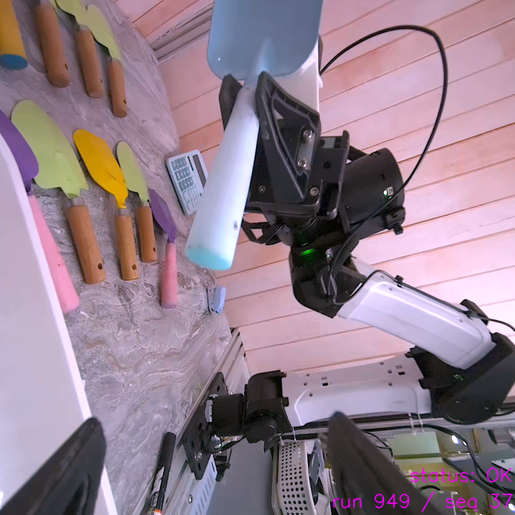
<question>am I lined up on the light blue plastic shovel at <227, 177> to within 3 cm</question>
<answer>Nope</answer>
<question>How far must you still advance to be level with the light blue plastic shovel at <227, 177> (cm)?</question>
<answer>9.4 cm</answer>
